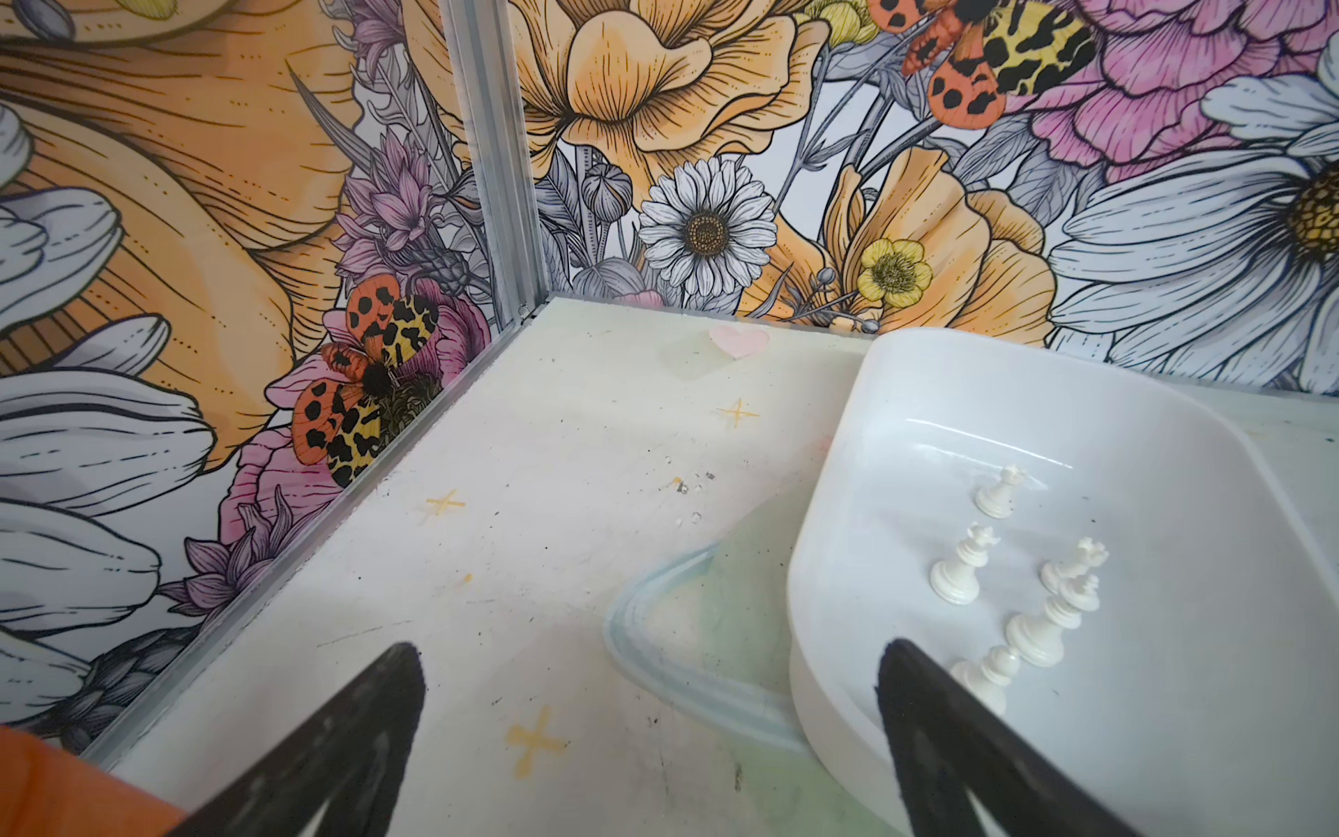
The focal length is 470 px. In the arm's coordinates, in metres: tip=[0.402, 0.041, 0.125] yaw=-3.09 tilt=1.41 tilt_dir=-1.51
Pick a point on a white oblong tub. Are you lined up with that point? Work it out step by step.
White oblong tub: at (904, 378)
Spot straight below the gripper: below the image
Error right in the image ~ 0.170 m
Error up in the image ~ 0.215 m
Image right, in the arm's axes = (cos(yaw), sin(yaw)) = (cos(-3.09), sin(-3.09)) = (-0.999, -0.052)
Image up, in the arm's axes = (-sin(yaw), cos(yaw)) = (0.052, -0.999)
Move = error right * image right + error up * image up = 0.170 * (-0.999, -0.052) + 0.215 * (0.052, -0.999) = (-0.159, -0.224) m
Target = tip + move = (0.402, 0.041) + (-0.159, -0.224) = (0.243, -0.183) m
Distance to move = sqrt((-0.159)**2 + (-0.224)**2) = 0.275 m
Lined up (within 0.02 m)? 0.275 >= 0.02, so no
